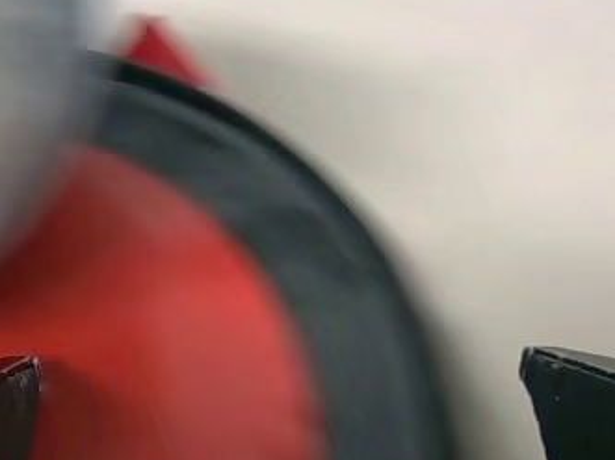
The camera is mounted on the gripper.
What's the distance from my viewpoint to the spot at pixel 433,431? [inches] 4.2 in
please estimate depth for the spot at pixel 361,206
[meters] 0.147 m
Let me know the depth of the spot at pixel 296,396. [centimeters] 10.5 cm
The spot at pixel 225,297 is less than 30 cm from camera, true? yes
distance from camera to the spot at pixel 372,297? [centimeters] 11.8 cm
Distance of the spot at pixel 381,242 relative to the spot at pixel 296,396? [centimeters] 3.6 cm
